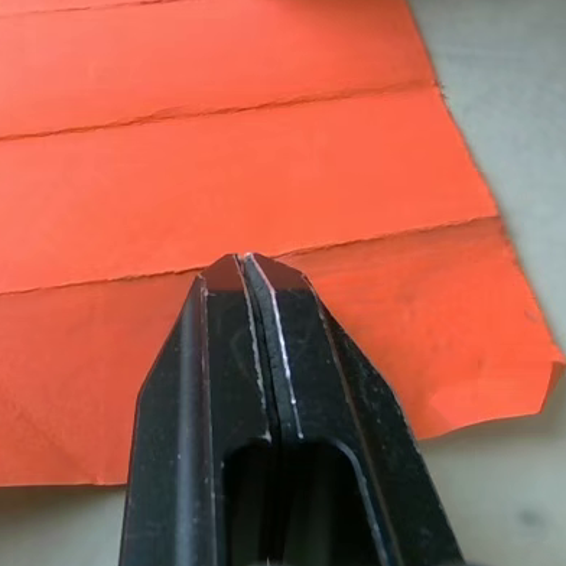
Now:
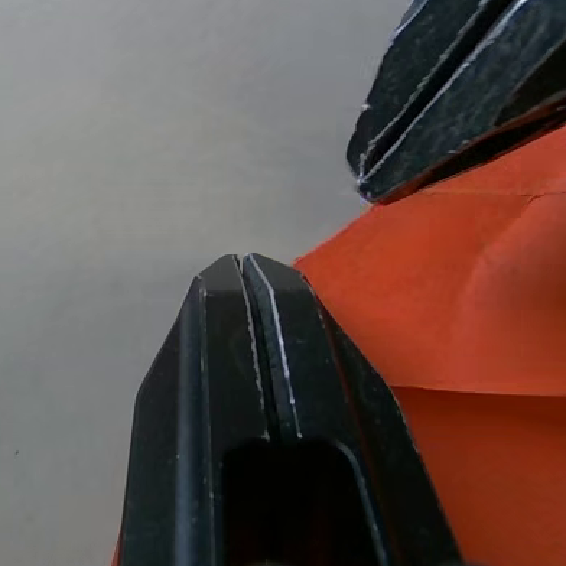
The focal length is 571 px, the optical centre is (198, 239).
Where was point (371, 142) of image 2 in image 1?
moved
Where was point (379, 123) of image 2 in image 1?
moved
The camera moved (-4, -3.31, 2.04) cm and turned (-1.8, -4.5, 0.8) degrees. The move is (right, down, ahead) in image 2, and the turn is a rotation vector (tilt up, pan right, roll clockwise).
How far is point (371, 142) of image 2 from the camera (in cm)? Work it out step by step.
In image 1: it moved, so can't triangulate
Depth by eye ≈ 7.8 cm
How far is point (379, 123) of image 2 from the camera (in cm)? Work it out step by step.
In image 1: it moved, so can't triangulate
Depth by eye ≈ 7.8 cm
